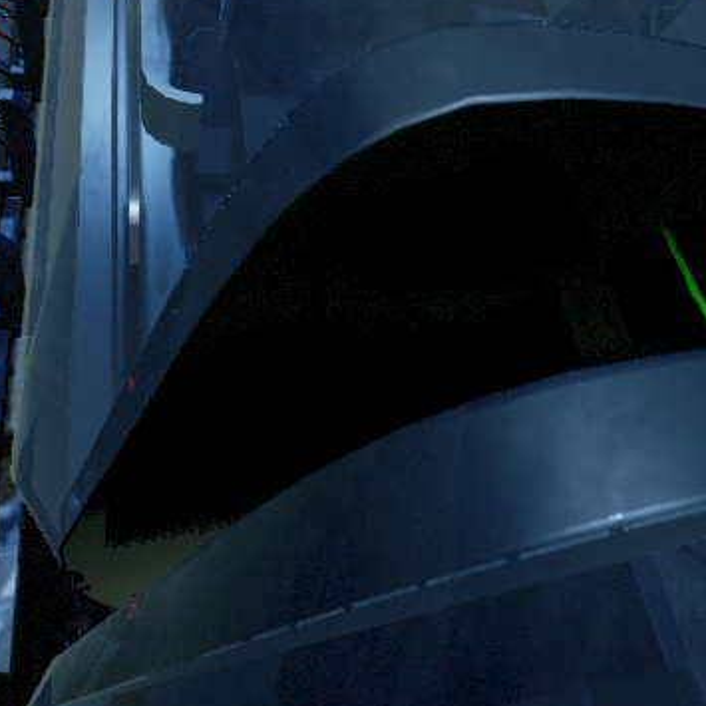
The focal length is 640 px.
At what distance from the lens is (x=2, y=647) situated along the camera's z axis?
4.39m

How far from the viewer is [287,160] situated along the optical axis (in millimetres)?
809

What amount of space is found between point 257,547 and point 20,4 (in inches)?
228

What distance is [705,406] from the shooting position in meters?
0.54

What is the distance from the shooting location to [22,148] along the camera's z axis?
491 cm

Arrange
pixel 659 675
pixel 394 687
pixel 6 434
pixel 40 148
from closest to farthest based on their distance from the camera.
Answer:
pixel 659 675
pixel 394 687
pixel 6 434
pixel 40 148

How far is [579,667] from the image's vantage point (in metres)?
3.88

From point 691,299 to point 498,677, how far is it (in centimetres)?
302

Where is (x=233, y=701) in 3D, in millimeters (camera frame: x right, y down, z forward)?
(-533, 1607, 3390)

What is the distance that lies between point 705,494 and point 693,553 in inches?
312

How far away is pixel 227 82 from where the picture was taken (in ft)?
13.3

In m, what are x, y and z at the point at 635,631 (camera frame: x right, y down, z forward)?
(1.49, 1.42, 3.42)

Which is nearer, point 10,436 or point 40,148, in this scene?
point 10,436

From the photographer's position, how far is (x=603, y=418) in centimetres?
53

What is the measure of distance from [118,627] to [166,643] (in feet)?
1.26

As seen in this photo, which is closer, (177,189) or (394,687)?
(394,687)

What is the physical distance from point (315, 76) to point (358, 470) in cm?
252

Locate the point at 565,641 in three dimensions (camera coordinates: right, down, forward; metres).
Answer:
(1.28, 1.66, 3.92)

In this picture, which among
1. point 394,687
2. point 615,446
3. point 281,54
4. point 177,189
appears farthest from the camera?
point 177,189

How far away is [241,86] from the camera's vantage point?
2.52 m

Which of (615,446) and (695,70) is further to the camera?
(695,70)

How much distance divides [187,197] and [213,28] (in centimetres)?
116

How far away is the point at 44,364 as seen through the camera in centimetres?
530
